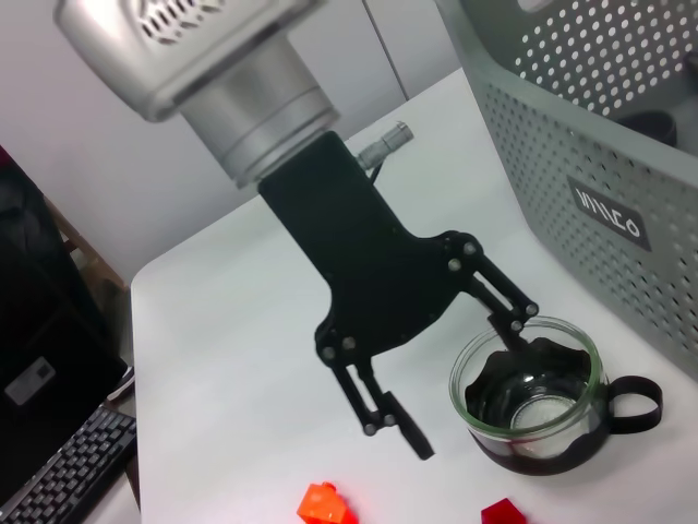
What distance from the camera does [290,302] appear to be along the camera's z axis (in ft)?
1.775

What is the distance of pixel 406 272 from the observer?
0.284 meters

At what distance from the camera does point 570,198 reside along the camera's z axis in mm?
331

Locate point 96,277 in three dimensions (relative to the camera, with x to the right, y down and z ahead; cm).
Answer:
(-98.0, 4.6, 251.7)

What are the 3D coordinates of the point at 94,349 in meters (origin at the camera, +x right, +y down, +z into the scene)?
(-0.295, 0.095, 0.751)

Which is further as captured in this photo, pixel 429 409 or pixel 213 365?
pixel 213 365

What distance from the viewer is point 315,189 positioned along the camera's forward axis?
0.872 ft

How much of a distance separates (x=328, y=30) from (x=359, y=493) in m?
0.490

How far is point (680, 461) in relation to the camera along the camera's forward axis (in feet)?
1.002

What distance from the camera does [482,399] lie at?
353mm

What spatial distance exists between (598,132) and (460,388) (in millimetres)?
146

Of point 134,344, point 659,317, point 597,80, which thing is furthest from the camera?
point 134,344

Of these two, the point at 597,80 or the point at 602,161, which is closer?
the point at 602,161

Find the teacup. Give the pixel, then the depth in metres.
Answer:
(534, 399), 0.361 metres

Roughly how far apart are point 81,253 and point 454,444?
2.459 meters

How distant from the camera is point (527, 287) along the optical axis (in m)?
0.430

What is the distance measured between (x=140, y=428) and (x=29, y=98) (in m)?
0.349

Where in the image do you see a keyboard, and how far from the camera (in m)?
(65, 471), 0.813 m

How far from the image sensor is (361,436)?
1.318 ft
